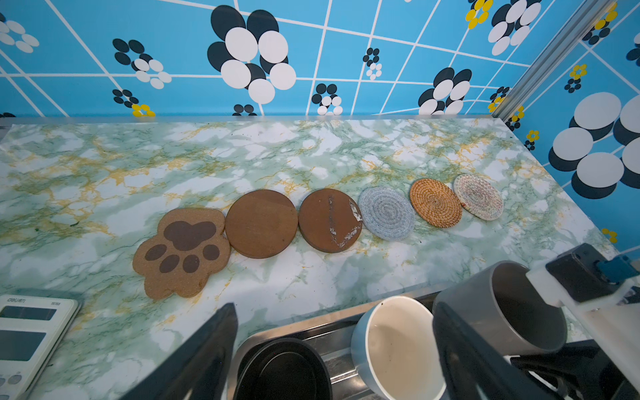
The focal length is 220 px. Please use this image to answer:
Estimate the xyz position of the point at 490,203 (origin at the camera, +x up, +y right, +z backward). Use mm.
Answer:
(-35, 327, -468)

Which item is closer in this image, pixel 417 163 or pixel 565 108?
pixel 417 163

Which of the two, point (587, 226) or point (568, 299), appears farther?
point (587, 226)

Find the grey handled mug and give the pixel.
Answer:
(512,312)

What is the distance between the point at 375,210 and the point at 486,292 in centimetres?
20.8

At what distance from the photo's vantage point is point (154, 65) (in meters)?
0.41

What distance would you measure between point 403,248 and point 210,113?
1.577 ft

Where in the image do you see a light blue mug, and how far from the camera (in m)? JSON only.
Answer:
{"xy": [394, 346], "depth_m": 0.285}

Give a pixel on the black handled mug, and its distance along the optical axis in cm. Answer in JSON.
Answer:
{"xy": [282, 370], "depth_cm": 25.7}

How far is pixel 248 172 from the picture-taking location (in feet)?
1.36

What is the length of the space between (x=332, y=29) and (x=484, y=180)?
17.32 inches

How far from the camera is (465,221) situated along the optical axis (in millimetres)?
438

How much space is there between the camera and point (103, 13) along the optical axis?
1.119ft

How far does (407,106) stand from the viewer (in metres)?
0.62

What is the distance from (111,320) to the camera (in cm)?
26.5

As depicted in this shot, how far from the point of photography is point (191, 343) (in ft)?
0.23

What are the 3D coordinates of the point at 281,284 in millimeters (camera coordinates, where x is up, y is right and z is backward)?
(-131, -74, -317)

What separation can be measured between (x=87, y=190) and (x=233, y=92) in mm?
288

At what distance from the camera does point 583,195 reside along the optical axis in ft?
1.83

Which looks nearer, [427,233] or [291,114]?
[427,233]
